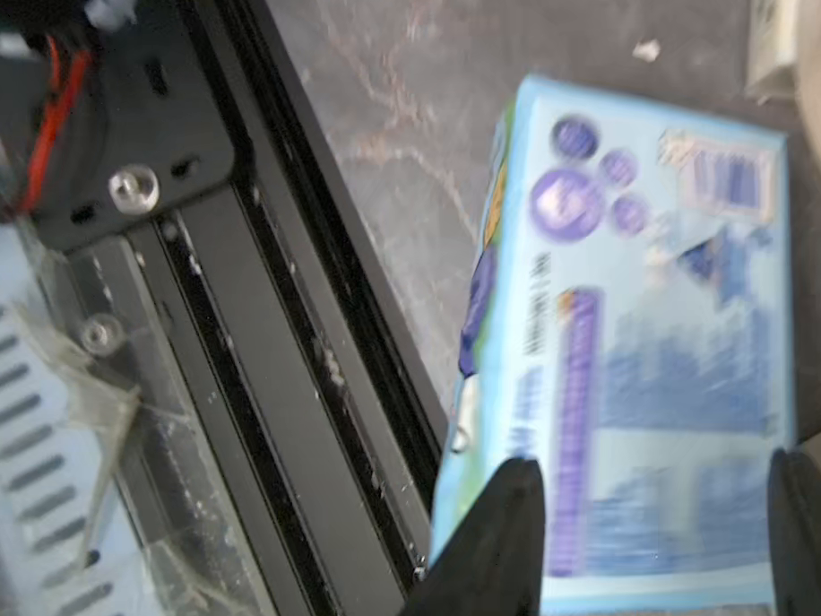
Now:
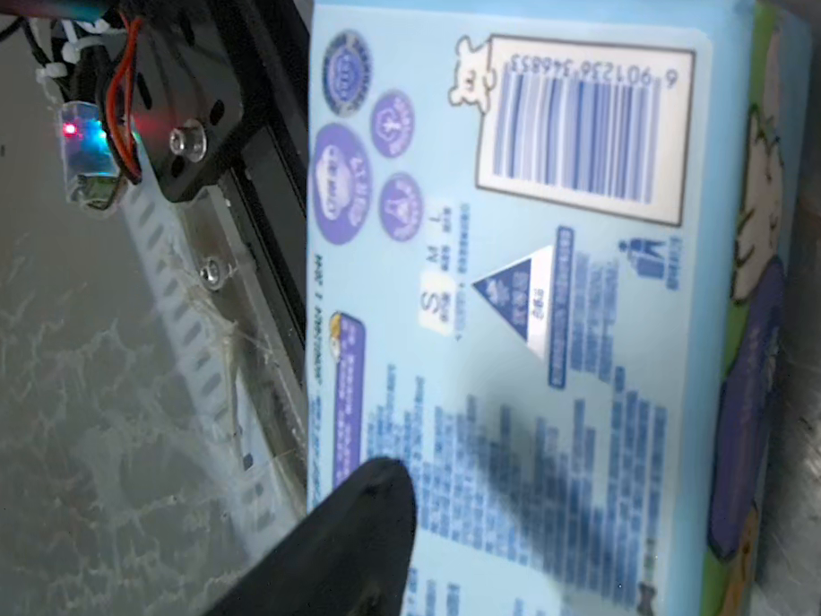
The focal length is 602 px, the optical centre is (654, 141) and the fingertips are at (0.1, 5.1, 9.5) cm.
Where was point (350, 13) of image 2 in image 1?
[572, 107]
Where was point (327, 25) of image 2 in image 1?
[551, 110]
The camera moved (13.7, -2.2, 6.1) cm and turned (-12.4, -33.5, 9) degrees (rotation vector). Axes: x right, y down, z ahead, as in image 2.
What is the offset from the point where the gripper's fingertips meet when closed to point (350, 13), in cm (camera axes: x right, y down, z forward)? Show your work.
Match in image 1: (572, 107)
Lens distortion: small
With the camera's turn undone = (572, 107) rotated by (12.4, 33.5, -9) degrees = (931, -57)
Parallax in x = 931 - 350 = 581 px
Pixels from centre = 931 - 654 = 277 px
Depth = (focal length * move right - pixels from centre * move ahead) / parallax = (602 * 13.7 - 277 * 6.1) / 581 = (8247.4 - 1689.7) / 581 = 6557.7 / 581 = 11.3 cm
Right of the camera ≈ -5.7 cm
Down from the camera ≈ -2.2 cm
From the fingertips = (right, down, depth) - fingertips = (-5.7, -2.2, 11.3) - (0.1, 5.1, 9.5) = (-5.8, -7.3, 1.8) cm
If I closed now, would that point be between the fingertips? no
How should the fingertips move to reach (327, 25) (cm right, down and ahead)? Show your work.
Match in image 1: (551, 110)
Lens distortion: small
With the camera's turn undone = (551, 110) rotated by (12.4, 33.5, -9) degrees = (906, -47)
Parallax in x = 906 - 327 = 579 px
Pixels from centre = 906 - 654 = 252 px
Depth = (focal length * move right - pixels from centre * move ahead) / parallax = (602 * 13.7 - 252 * 6.1) / 579 = (8247.4 - 1537.2) / 579 = 6710.2 / 579 = 11.6 cm
Right of the camera = (x - centre x) * depth / focal length = (327 - 654) * 11.6 / 602 = -6.3 cm
Down from the camera = (y - centre y) * depth / focal length = (25 - 141) * 11.6 / 602 = -2.2 cm
From the fingertips = (right, down, depth) - fingertips = (-6.3, -2.2, 11.6) - (0.1, 5.1, 9.5) = (-6.4, -7.3, 2.1) cm
If I closed now, would that point be between the fingertips? no
